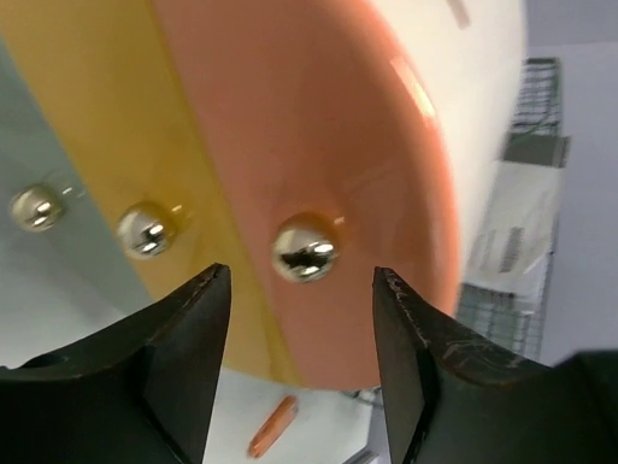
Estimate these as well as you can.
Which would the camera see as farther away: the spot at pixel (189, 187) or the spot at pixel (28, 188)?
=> spot at pixel (28, 188)
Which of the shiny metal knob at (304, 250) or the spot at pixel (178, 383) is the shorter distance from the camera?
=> spot at pixel (178, 383)
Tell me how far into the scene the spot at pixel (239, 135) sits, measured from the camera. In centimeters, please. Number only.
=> 14.8
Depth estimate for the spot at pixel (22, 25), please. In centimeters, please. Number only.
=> 16.2
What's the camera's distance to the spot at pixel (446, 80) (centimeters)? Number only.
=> 13.7
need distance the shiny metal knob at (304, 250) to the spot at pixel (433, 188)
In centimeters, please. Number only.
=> 4.5
